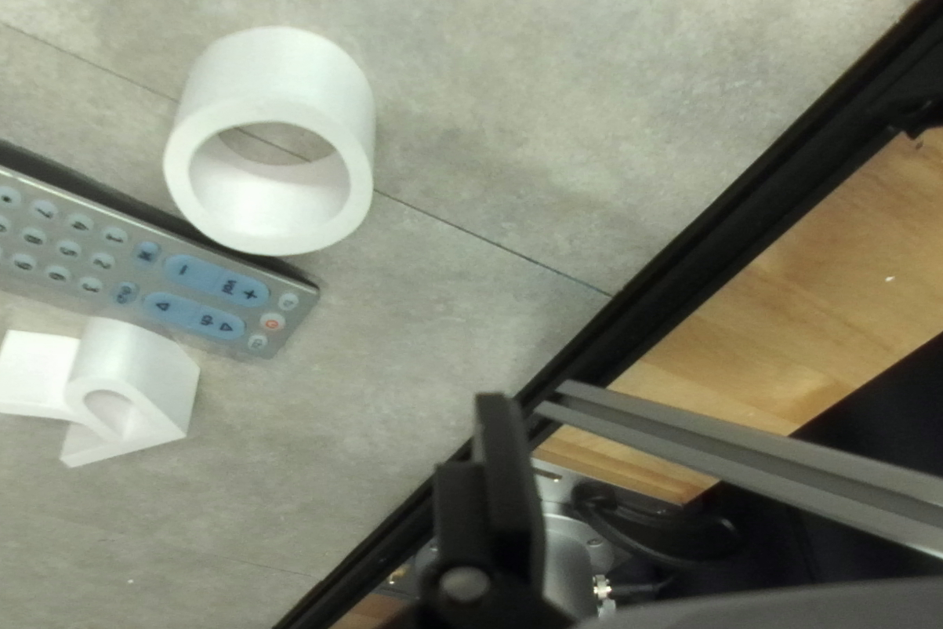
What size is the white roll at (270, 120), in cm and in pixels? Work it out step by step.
True size ≈ 7.2 cm
Edge pixels: (265, 254), (274, 27)
Size in the image = √((274 − 265)² + (254 − 27)²) = 227 px
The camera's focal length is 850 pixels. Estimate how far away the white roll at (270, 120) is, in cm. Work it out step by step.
Distance from the camera = focal length × true size / size in the image = 850 × 7.2 / 227 = 27.0 cm
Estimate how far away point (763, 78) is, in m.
0.288
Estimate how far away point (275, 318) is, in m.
0.347
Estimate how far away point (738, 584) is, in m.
0.494
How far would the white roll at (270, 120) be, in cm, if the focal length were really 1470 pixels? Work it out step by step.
Distance from the camera = focal length × true size / size in the image = 1470 × 7.2 / 227 = 46.6 cm
